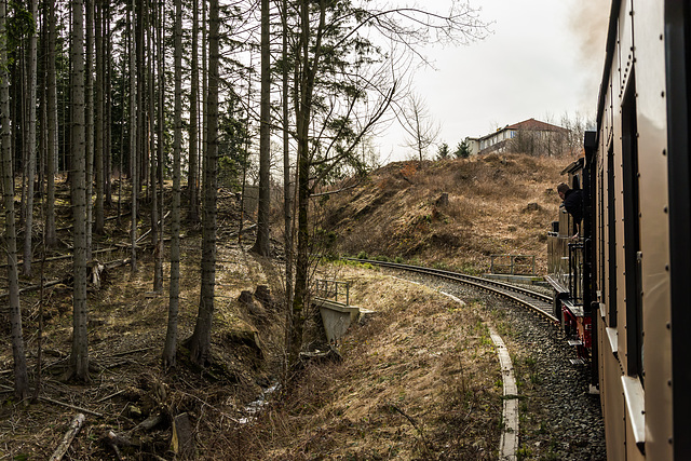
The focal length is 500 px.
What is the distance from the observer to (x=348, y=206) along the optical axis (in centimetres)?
4603

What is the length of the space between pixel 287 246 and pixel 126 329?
5543 millimetres

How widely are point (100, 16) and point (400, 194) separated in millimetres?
26670

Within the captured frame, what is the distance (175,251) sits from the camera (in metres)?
11.0

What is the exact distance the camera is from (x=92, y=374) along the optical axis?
33.6ft

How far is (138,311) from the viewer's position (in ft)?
47.5

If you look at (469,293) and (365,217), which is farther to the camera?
(365,217)

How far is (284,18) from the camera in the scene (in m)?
10.0

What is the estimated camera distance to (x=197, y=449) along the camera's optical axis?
8.16m

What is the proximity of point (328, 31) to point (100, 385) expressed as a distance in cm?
835

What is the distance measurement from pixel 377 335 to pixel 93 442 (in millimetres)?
8372

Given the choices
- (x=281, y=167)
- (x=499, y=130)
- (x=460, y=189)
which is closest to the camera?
(x=281, y=167)

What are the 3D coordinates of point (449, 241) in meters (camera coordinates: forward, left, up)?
(30.56, -6.38, -0.66)

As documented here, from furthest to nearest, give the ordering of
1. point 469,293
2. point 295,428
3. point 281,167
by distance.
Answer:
point 469,293
point 281,167
point 295,428

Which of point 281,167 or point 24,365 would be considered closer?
point 24,365

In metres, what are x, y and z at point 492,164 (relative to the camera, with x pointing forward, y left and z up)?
(45.78, -13.52, 6.04)

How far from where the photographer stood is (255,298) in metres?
17.0

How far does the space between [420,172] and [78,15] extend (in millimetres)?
39961

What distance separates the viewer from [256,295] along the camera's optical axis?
17.1m

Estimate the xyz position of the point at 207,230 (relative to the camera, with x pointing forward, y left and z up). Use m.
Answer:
(10.82, 2.99, 0.00)

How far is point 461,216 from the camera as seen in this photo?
1315 inches

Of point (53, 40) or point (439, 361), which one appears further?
point (53, 40)

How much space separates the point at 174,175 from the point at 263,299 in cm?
658
